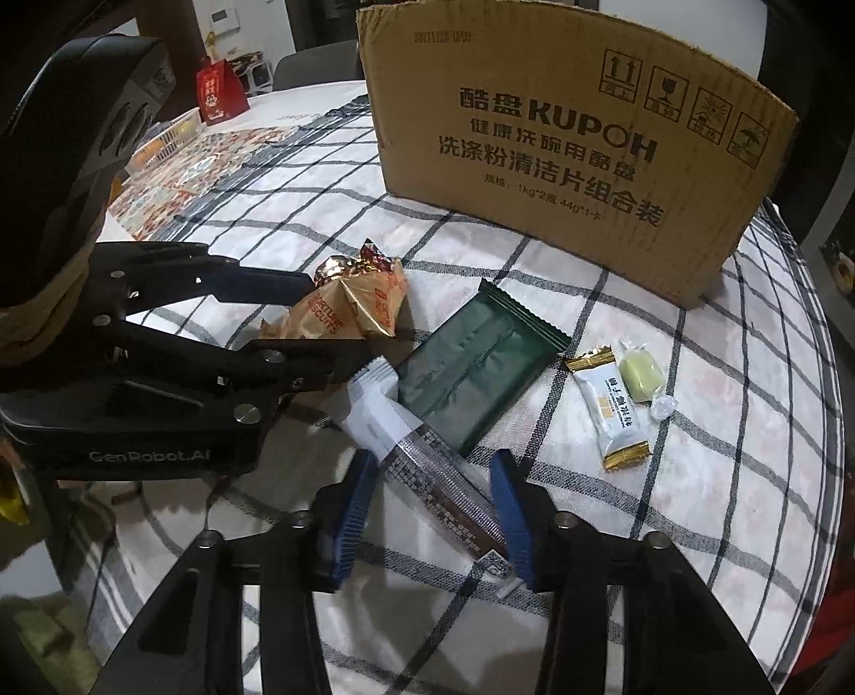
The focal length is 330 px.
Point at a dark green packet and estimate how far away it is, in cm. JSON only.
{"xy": [488, 353], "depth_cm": 14.3}
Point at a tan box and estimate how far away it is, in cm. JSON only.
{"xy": [592, 133], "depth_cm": 11.3}
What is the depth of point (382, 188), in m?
0.235
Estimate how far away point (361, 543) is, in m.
0.119
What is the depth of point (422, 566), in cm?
11.3
